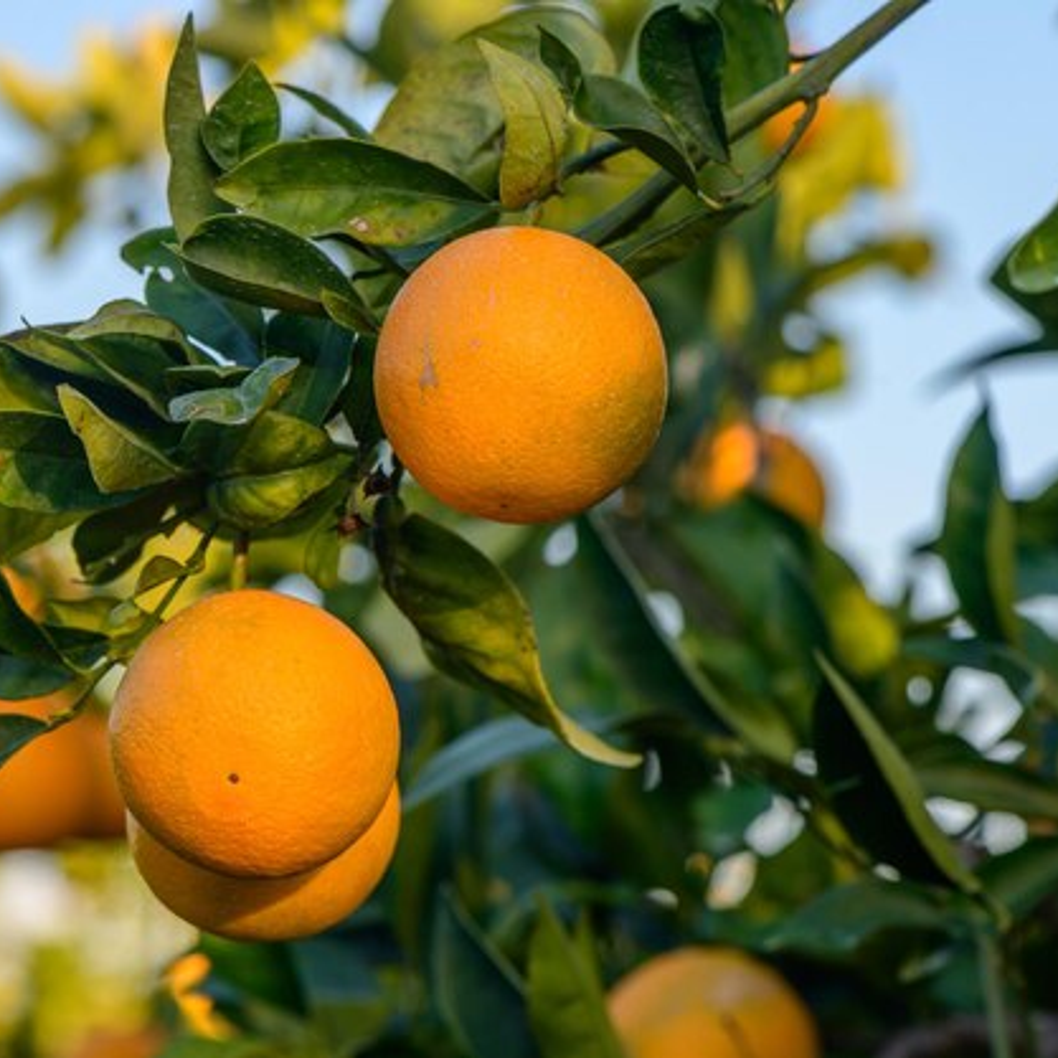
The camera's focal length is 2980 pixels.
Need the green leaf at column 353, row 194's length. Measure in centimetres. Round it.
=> 7 cm.
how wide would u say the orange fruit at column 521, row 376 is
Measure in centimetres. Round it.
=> 7 cm.
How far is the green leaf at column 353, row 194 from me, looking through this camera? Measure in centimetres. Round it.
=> 78 cm.
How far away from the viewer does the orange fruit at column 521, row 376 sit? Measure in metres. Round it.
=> 0.73 m.
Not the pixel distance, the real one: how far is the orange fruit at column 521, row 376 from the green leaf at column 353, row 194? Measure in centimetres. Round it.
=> 8 cm.
